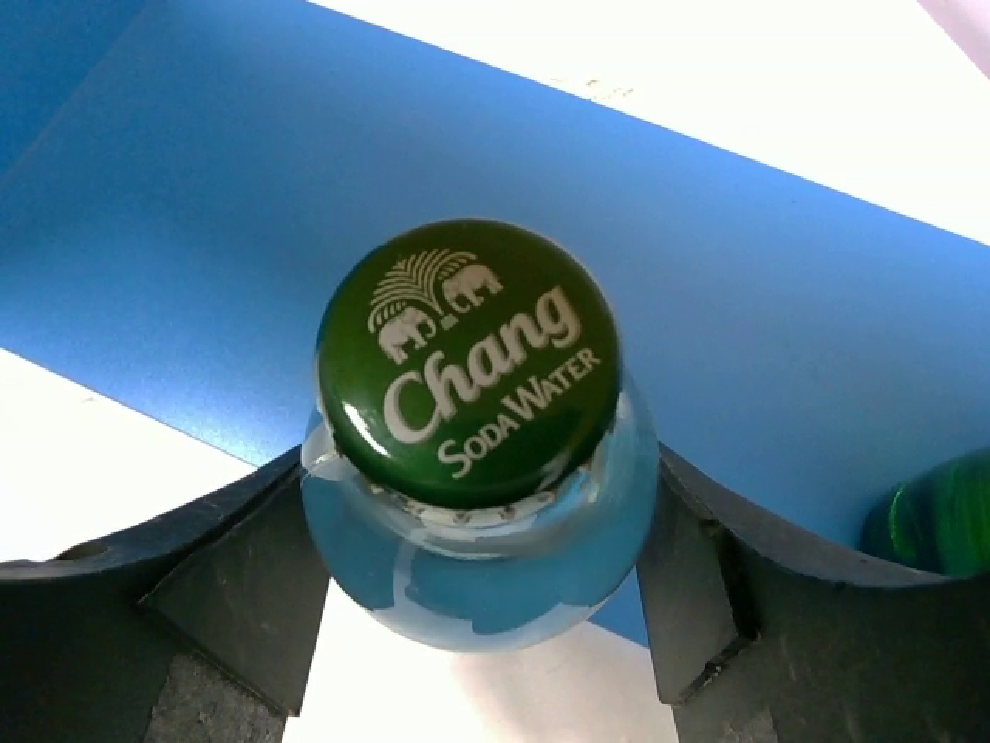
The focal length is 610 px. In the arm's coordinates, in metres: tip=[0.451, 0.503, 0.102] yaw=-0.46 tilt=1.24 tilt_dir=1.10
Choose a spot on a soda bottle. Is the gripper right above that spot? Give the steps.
Soda bottle: pixel (464, 372)
Spot straight below the gripper: (486, 444)
Gap right in the picture ~ -0.001 m
Gap up in the picture ~ -0.006 m (as if seen from straight overhead; perspective puts the point's pixel above the landing spot)
Picture right, in the arm's axes = (cos(yaw), sin(yaw)) = (cos(-0.46), sin(-0.46)) = (0.896, -0.444)
Picture up, in the arm's axes = (-sin(yaw), cos(yaw)) = (0.444, 0.896)
Move = gap right * picture right + gap up * picture up = -0.001 * (0.896, -0.444) + (-0.006) * (0.444, 0.896) = (-0.004, -0.005) m
New position = tip + move = (0.451, 0.503) + (-0.004, -0.005) = (0.447, 0.498) m
Distance to move = sqrt((-0.004)**2 + (-0.005)**2) = 0.006 m
Lined up (within 0.02 m)? 0.006 < 0.02, so yes
